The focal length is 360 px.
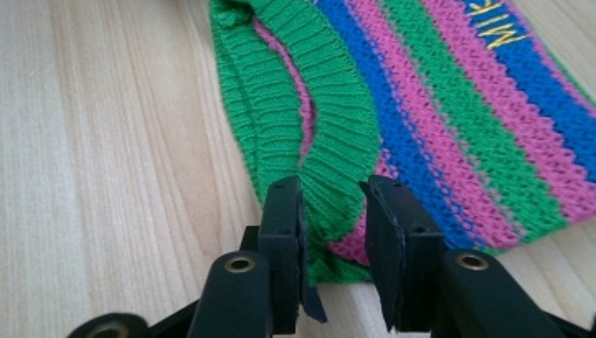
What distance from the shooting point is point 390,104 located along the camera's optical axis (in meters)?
0.138

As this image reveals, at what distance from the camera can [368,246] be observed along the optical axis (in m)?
0.091

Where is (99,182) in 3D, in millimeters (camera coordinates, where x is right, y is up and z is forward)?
(-70, -5, 127)

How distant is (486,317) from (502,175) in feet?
0.270

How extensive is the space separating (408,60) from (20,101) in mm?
152

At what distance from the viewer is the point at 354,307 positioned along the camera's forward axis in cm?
11.6

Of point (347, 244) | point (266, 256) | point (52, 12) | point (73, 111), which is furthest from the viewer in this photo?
point (52, 12)

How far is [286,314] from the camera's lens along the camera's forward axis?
2.86 inches

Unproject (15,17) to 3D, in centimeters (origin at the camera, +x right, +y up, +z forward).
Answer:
(-12.1, 6.5, 15.7)

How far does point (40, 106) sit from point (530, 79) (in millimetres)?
186

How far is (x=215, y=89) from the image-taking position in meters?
0.149

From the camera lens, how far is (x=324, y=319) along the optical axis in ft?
0.367

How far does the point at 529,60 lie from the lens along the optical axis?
137mm

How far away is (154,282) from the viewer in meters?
0.114

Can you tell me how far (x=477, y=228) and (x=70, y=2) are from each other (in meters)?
0.192

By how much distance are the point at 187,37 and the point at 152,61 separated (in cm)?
1.9

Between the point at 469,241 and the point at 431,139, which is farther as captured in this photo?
the point at 431,139

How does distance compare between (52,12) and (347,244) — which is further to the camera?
(52,12)

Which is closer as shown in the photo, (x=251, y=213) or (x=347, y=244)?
(x=347, y=244)

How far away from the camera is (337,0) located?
16.2 cm

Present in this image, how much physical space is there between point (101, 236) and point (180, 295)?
0.111 ft

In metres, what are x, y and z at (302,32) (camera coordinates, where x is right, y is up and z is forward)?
(0.002, 0.057, 0.152)

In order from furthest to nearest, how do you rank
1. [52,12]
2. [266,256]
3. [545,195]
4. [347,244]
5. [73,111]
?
[52,12] → [73,111] → [545,195] → [347,244] → [266,256]
